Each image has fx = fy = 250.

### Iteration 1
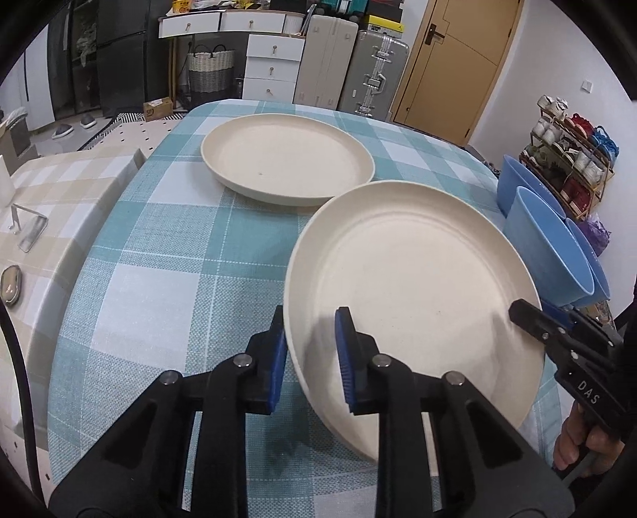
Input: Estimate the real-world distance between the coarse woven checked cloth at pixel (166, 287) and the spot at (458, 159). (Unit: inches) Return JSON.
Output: {"answer_in": 24.1}

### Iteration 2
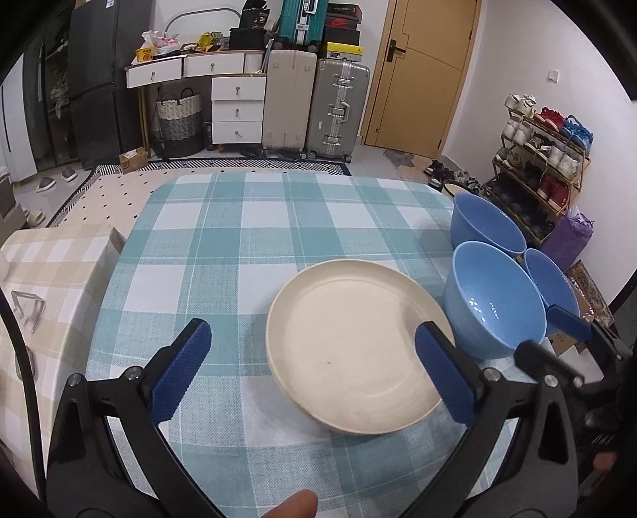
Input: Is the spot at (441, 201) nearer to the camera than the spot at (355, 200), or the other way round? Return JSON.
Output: {"answer": "spot at (355, 200)"}
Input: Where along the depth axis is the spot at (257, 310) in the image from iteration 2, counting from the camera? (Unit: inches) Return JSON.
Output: {"answer_in": 10.9}
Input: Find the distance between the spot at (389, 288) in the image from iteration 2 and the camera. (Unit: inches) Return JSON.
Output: {"answer_in": 12.3}
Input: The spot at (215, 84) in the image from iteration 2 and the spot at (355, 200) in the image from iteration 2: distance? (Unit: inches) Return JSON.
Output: {"answer_in": 56.2}
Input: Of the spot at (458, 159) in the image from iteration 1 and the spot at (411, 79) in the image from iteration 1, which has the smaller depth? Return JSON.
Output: {"answer": "spot at (458, 159) in the image from iteration 1"}
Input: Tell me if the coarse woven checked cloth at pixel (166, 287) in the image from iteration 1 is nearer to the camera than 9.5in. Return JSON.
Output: {"answer": true}
